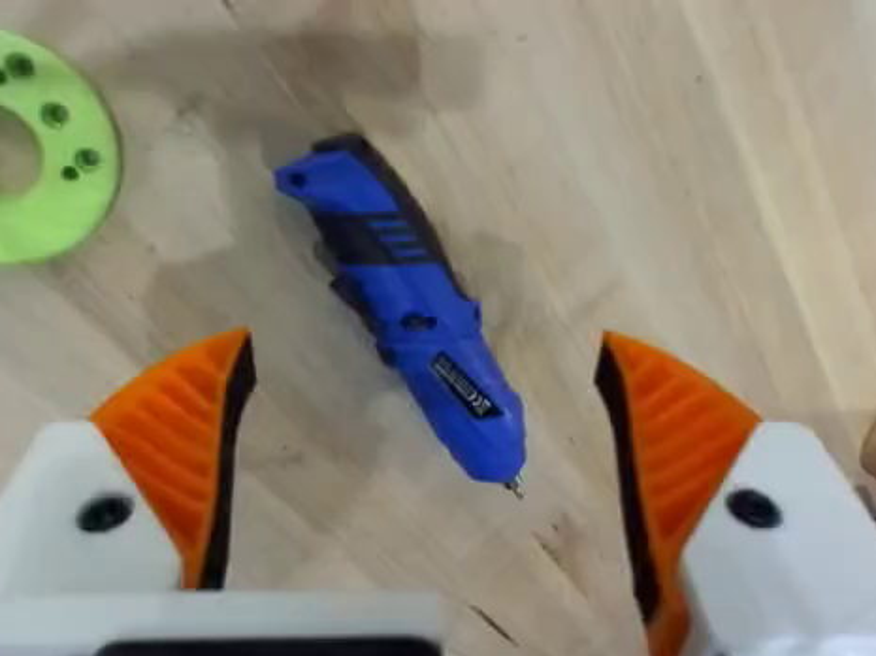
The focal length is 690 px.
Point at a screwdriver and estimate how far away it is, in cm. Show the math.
Location: (407, 340)
Edge pixels: (375, 344), (462, 292)
Size in pixels = √((462 − 375)² + (344 − 292)²) = 101 px
Physical size ≈ 4.8 cm
Depth = focal length × physical size ÷ size in pixels = 690 × 4.8 ÷ 101 = 32.8 cm
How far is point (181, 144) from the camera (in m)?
0.297
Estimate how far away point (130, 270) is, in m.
0.309
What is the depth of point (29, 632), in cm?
9.5
